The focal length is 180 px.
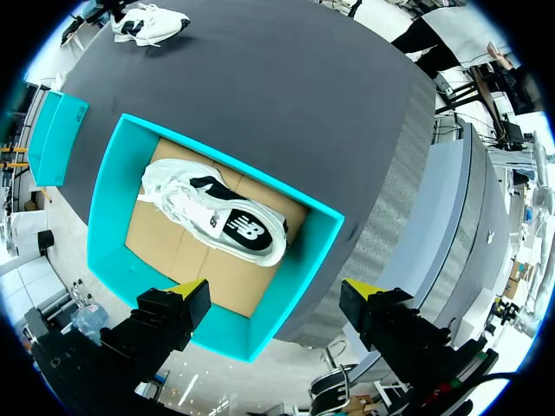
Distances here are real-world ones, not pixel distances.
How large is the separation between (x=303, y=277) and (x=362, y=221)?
215 mm

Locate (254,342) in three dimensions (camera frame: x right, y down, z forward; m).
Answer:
(-0.039, 0.234, 0.267)

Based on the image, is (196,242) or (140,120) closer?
(140,120)

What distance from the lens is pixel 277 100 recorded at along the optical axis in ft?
1.079

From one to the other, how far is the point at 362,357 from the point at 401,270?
415 mm

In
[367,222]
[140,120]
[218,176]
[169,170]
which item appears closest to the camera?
[140,120]

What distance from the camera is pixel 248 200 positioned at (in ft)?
0.924

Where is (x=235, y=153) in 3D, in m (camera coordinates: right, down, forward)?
(-0.079, -0.113, 0.336)

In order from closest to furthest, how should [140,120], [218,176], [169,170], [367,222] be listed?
[140,120] < [169,170] < [218,176] < [367,222]

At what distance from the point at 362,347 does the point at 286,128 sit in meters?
0.862

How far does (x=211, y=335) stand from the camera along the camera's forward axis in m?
0.268

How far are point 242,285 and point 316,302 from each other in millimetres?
176

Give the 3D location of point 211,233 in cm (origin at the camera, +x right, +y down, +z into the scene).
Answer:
(-9.2, 3.0, 24.9)

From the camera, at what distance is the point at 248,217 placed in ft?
0.984

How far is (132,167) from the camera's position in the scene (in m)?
0.271

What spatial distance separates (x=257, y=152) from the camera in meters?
0.339

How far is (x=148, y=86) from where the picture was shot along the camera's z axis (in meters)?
0.295

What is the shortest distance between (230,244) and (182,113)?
29.7 cm

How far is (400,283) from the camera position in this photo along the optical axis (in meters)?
0.589

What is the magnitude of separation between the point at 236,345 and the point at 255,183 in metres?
0.314

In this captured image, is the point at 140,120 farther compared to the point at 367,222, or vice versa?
the point at 367,222

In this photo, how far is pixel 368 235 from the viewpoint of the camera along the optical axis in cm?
37.9
